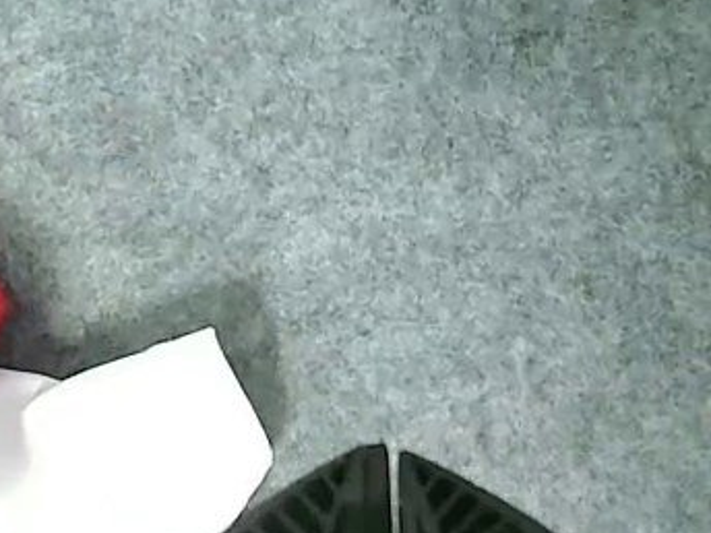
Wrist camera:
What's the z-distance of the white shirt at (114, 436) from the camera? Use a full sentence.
The estimated depth of the white shirt at (114, 436) from the camera is 217 millimeters.
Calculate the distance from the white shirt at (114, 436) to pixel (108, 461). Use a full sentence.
The segment joining the white shirt at (114, 436) and pixel (108, 461) has a length of 6 millimeters.
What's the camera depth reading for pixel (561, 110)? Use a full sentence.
Along the camera's viewing axis, pixel (561, 110) is 221 millimeters out.
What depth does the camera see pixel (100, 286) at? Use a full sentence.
Relative to the camera, pixel (100, 286) sits at a depth of 244 millimeters.
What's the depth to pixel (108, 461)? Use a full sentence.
The distance between the camera and pixel (108, 461) comes out to 216 millimeters.
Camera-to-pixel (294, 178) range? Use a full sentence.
In camera coordinates, pixel (294, 178) has a depth of 234 millimeters.
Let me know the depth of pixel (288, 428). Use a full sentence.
From the viewpoint of this photo, pixel (288, 428) is 241 millimeters away.
